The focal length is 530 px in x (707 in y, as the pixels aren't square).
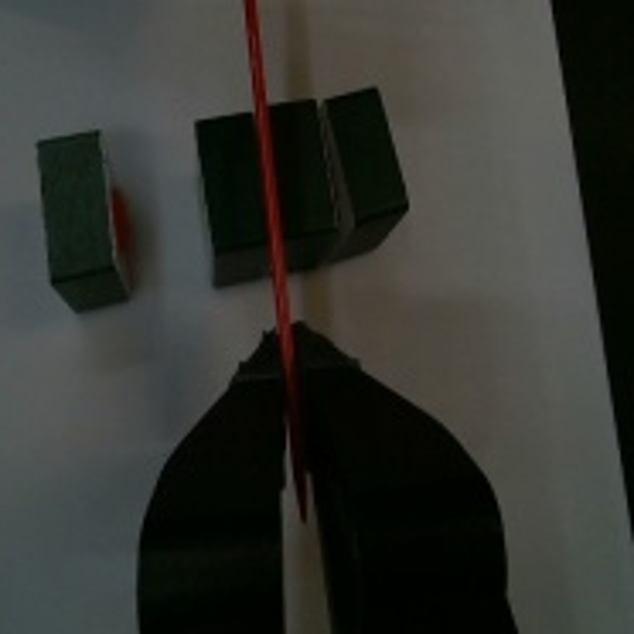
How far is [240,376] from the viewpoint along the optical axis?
112 millimetres

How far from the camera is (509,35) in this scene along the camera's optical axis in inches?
8.62

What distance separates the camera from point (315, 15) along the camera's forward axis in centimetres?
20.7

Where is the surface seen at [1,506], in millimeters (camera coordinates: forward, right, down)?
(163, -101, 46)

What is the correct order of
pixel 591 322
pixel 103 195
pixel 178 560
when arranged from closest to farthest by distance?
pixel 178 560 < pixel 103 195 < pixel 591 322

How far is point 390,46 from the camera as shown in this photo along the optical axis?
20.9 cm

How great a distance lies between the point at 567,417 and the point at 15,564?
0.192 meters

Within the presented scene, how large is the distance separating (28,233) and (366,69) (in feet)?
0.441

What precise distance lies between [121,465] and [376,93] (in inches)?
4.79

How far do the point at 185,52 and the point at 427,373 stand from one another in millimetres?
128

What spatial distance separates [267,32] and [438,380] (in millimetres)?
119

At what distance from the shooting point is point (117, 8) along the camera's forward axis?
194mm

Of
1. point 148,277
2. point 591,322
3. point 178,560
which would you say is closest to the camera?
point 178,560

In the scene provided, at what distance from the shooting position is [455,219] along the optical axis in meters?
0.202

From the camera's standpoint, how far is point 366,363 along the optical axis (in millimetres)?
188

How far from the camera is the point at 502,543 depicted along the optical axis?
77 millimetres

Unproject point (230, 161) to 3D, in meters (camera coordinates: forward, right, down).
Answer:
(0.155, -0.026, -0.035)

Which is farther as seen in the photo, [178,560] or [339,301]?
[339,301]

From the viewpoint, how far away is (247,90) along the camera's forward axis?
0.197m

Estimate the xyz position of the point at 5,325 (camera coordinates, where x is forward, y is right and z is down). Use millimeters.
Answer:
(171, -106, 2)

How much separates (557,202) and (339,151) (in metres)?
0.101
